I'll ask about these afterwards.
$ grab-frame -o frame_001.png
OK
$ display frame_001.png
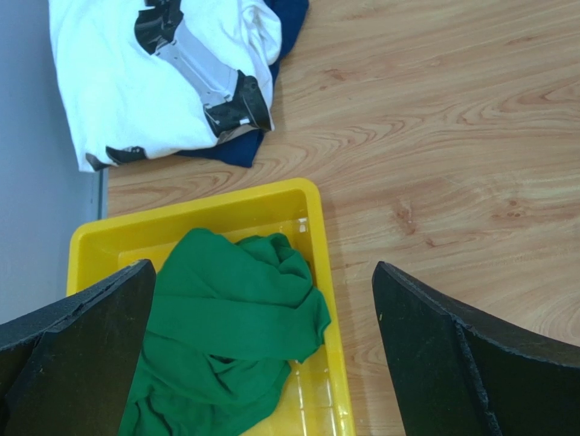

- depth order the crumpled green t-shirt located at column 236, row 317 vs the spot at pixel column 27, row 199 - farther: the spot at pixel column 27, row 199
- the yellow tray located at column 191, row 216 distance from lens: 0.364 m
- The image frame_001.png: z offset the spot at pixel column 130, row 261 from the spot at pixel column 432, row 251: 0.062 m
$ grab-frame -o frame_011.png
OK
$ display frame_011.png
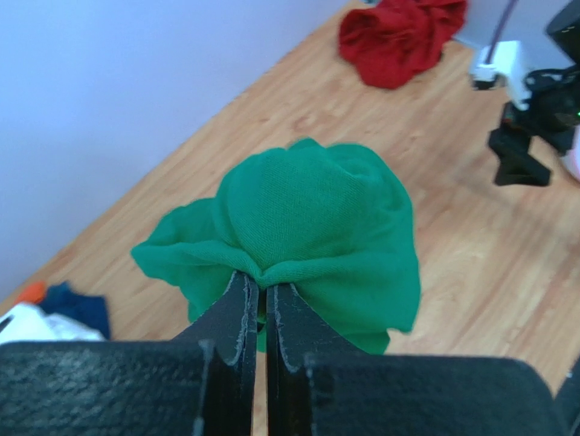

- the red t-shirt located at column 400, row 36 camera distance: 0.763 m
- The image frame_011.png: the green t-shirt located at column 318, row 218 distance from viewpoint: 0.130 m
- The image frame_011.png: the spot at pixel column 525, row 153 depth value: 0.481 m
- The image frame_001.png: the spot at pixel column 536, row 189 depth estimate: 0.355 m
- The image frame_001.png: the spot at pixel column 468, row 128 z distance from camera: 0.386 m
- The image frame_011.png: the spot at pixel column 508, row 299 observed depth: 0.580 m
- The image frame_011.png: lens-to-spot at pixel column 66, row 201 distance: 0.612 m
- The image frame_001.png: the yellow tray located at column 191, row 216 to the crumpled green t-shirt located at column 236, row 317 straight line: 0.112 m
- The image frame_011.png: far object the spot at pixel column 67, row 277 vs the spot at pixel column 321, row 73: the spot at pixel column 321, row 73
